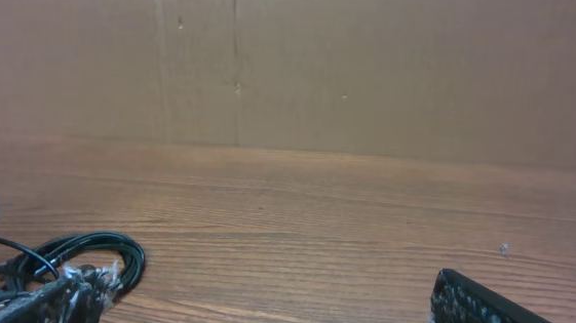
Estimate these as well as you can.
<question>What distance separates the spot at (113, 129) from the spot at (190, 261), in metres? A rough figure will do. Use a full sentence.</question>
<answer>A straight line from the spot at (113, 129) to the spot at (190, 261) would be 0.43 metres long.</answer>
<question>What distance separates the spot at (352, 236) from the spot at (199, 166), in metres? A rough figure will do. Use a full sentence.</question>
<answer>A straight line from the spot at (352, 236) to the spot at (199, 166) would be 0.29 metres long.</answer>
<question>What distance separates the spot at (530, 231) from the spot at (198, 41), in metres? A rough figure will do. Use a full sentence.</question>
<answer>A straight line from the spot at (530, 231) to the spot at (198, 41) would be 0.57 metres long.</answer>
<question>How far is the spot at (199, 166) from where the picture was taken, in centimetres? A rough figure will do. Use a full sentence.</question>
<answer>The distance between the lens and the spot at (199, 166) is 56 centimetres.</answer>
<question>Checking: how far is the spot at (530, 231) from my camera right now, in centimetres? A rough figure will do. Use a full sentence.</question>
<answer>In this image, the depth of the spot at (530, 231) is roughly 43 centimetres.</answer>
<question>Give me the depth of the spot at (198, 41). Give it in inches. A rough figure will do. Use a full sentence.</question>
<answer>The camera sees the spot at (198, 41) at a depth of 23 inches.</answer>
